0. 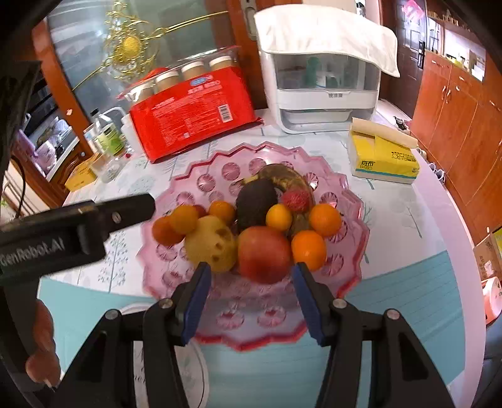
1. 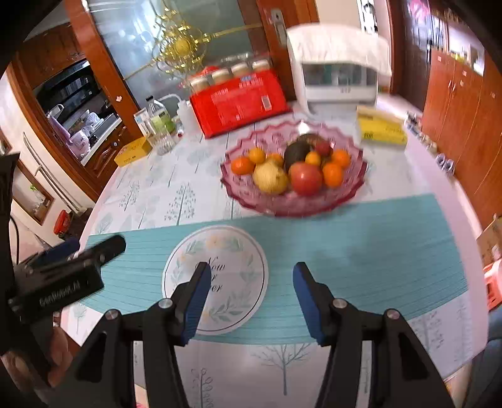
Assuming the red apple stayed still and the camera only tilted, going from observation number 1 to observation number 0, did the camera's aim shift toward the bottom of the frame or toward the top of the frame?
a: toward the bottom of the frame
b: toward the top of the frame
b

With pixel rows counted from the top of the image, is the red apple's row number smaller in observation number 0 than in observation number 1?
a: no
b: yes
a

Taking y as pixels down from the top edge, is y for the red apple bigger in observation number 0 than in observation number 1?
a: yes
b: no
a

